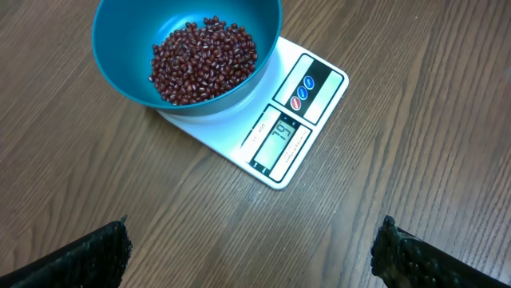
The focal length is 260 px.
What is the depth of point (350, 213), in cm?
26.7
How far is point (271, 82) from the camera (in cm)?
28.7
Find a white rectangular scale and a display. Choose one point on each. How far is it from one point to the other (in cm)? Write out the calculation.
White rectangular scale: at (261, 133), depth ≈ 27.6 cm
Display: at (281, 134), depth ≈ 27.6 cm
Gap across the image ≈ 2.1 cm
Depth gap = 27.6 - 27.6 = 0.0 cm
Distance = sqrt(gap across the image^2 + depth gap^2) = sqrt(2.1^2 + 0.0^2) = 2.1 cm
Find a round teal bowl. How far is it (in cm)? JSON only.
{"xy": [136, 23], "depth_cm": 26.7}
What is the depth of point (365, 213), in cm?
26.6
